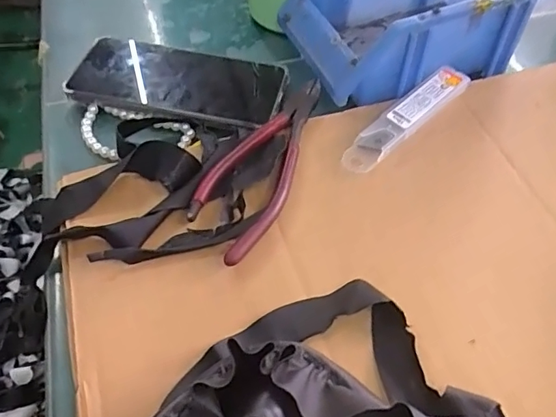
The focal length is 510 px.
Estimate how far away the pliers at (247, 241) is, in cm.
34.6
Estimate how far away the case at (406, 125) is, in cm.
37.1
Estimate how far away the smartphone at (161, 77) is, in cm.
39.9
